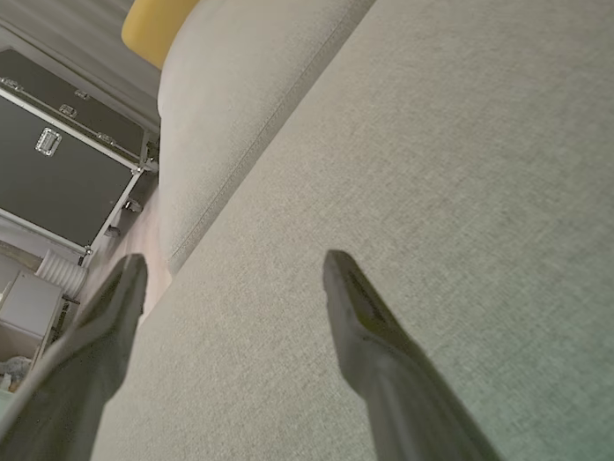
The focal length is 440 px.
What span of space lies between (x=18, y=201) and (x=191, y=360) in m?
2.73

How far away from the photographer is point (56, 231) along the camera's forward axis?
258.6 cm

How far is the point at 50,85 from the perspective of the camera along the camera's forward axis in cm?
269.9

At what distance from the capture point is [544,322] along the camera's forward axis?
0.16 meters

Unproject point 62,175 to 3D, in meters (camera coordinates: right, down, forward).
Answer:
(-1.490, -0.337, 2.448)

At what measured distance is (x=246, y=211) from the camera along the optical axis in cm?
38.0

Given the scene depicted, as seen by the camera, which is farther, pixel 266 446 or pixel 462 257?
pixel 266 446

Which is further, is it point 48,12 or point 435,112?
point 48,12

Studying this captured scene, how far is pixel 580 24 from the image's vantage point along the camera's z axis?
202mm

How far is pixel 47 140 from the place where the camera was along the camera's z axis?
2.33 meters

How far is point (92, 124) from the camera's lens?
2.63 meters

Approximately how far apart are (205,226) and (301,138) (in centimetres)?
31.5

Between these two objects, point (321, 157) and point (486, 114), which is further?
point (321, 157)

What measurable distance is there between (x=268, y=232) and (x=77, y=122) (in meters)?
2.62

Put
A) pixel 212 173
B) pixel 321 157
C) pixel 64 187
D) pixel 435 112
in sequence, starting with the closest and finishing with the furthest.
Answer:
pixel 435 112 < pixel 321 157 < pixel 212 173 < pixel 64 187

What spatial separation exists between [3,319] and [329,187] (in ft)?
9.36

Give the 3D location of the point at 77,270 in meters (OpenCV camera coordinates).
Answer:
(-1.817, 0.318, 3.214)

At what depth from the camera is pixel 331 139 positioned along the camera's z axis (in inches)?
12.47

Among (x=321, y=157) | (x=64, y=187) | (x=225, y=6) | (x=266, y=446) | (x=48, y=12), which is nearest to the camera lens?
(x=266, y=446)

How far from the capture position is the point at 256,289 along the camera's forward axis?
0.940ft

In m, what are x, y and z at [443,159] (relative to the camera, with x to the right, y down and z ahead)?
(0.064, -0.034, 0.222)

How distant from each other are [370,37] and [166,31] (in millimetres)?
2567

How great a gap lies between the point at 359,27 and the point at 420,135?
0.23 m
